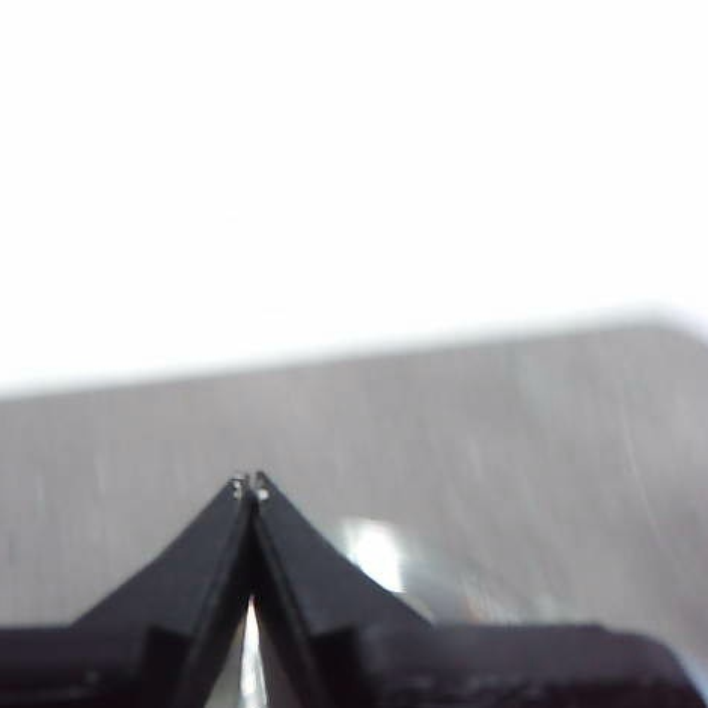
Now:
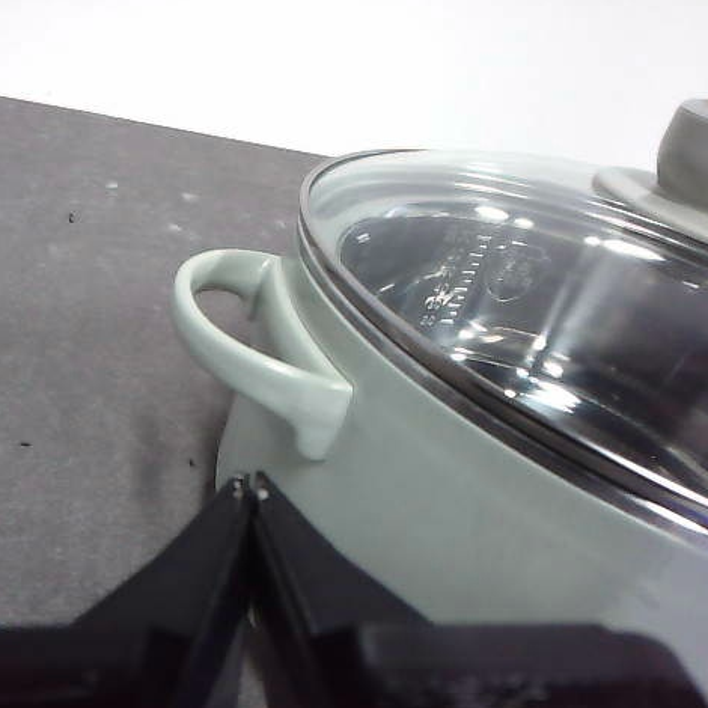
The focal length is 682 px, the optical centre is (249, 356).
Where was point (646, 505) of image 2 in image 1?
out of view
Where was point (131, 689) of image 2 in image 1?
on the gripper
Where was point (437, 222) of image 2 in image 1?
hidden
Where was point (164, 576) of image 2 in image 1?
on the gripper
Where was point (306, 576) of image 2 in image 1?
on the gripper
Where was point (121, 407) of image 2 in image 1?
out of view
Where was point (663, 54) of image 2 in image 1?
[462, 195]
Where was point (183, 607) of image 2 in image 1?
on the gripper
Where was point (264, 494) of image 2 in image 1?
on the gripper
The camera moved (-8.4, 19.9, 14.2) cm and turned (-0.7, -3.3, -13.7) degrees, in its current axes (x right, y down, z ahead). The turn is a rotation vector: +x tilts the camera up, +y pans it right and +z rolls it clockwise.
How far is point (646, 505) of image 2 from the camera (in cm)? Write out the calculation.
Match in image 1: out of view, so can't triangulate
Depth by eye ≈ 13.3 cm
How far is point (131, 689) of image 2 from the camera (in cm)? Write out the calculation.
Match in image 1: it moves with the camera, so can't triangulate
Depth by eye ≈ 5.2 cm
